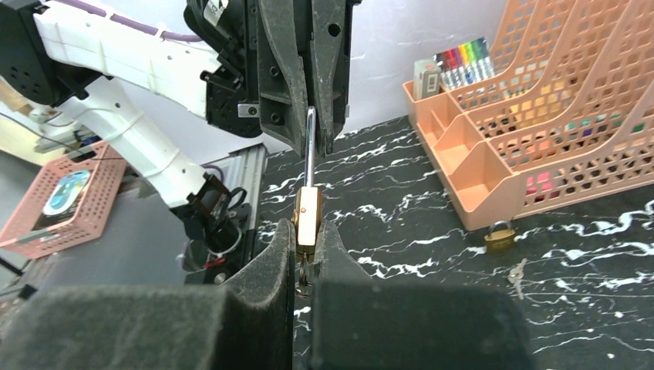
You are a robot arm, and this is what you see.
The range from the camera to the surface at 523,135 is 18.9in.
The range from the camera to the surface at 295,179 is 27.2in.
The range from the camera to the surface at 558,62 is 19.6in.
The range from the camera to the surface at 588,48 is 19.2in.
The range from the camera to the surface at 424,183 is 22.8in.
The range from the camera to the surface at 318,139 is 6.8in.
